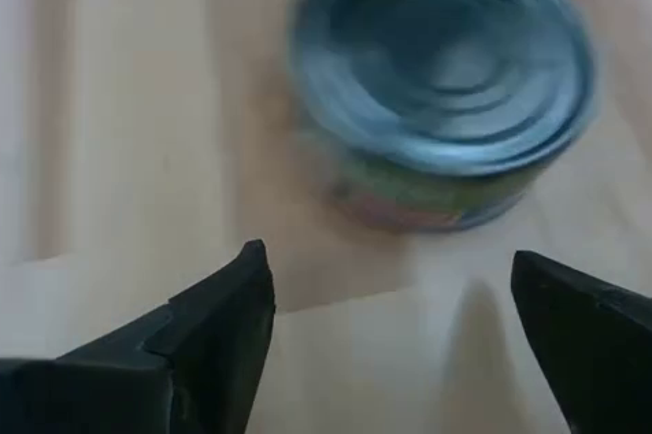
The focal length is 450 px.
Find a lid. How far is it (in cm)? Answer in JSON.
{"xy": [441, 58], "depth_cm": 11.3}
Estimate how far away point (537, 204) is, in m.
0.134
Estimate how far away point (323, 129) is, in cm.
10.6
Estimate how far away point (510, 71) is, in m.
0.113
